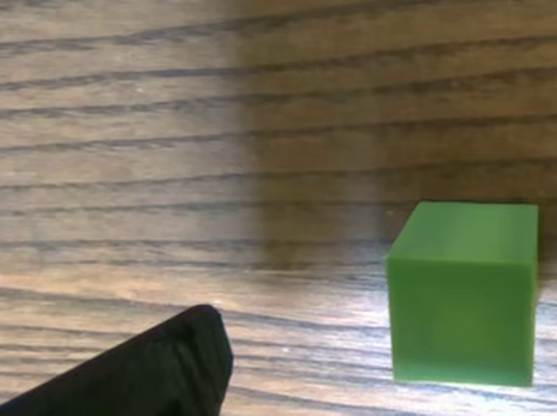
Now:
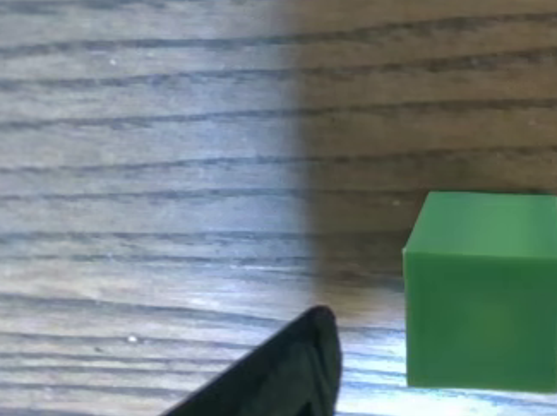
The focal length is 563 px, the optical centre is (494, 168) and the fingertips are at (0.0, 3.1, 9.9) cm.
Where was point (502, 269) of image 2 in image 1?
[473, 274]
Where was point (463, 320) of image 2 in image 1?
[440, 321]
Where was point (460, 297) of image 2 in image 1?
[437, 299]
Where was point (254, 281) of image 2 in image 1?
[266, 284]
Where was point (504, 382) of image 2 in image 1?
[479, 378]
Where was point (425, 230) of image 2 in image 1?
[409, 237]
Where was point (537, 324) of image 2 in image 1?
[506, 325]
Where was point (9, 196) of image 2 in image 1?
[56, 208]
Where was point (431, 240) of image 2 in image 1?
[413, 246]
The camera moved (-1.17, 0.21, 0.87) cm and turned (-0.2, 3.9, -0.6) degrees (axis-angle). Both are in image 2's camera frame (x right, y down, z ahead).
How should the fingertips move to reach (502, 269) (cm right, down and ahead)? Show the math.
Match in image 1: (473, 274)
Lens distortion: small
With the camera's turn undone = (473, 274) rotated by (0.2, -3.9, 0.6) degrees = (433, 272)
Shift in x = 433 − 502 = -69 px
Pixels from centre = 433 − 494 = -61 px
Depth = (focal length × move right − pixels from centre × move ahead) / shift = (563 × (-1.17) − (-61) × 0.87) / (-69) = (-658.71 − (-53.07)) / (-69) = -605.64 / (-69) = 8.8 cm
Right of the camera = (x − centre x) × depth / focal length = (502 − 494) × 8.8 / 563 = 0.1 cm
Down from the camera = (y − centre y) × depth / focal length = (269 − 168) × 8.8 / 563 = 1.6 cm
From the fingertips = (right, down, depth) − fingertips = (0.1, 1.6, 8.8) − (0.0, 3.1, 9.9) = (0.1, -1.5, -1.1) cm
Between the fingers? no
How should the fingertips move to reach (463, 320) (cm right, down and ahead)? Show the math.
Match in image 1: (440, 321)
Lens distortion: small
With the camera's turn undone = (440, 321) rotated by (0.2, -3.9, 0.6) degrees = (399, 319)
Shift in x = 399 − 463 = -64 px
Pixels from centre = 399 − 494 = -95 px
Depth = (focal length × move right − pixels from centre × move ahead) / shift = (563 × (-1.17) − (-95) × 0.87) / (-64) = (-658.71 − (-82.65)) / (-64) = -576.06 / (-64) = 9.0 cm
Right of the camera = (x − centre x) × depth / focal length = (463 − 494) × 9.0 / 563 = -0.5 cm
Down from the camera = (y − centre y) × depth / focal length = (320 − 168) × 9.0 / 563 = 2.4 cm
From the fingertips = (right, down, depth) − fingertips = (-0.5, 2.4, 9.0) − (0.0, 3.1, 9.9) = (-0.5, -0.7, -0.9) cm
Between the fingers? yes
